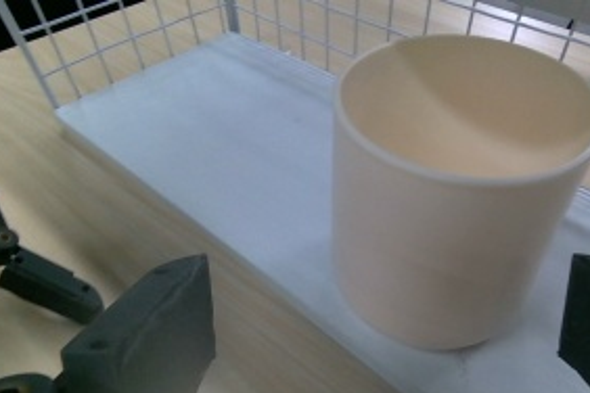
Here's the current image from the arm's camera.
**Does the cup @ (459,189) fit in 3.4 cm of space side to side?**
No.

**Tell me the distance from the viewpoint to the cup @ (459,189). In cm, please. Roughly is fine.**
12 cm.

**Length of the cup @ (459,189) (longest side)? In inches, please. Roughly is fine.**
5 in.

